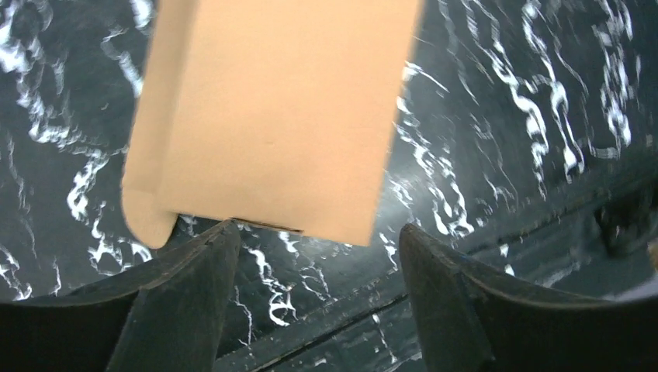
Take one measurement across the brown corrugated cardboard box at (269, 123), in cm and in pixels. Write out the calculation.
Actual size ≈ 24.2 cm
Opposite edges: (136, 123), (392, 123)
Size in the image = 392 - 136 = 256 px
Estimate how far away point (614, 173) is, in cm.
40.3
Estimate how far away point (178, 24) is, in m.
0.318
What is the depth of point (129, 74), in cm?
31.7
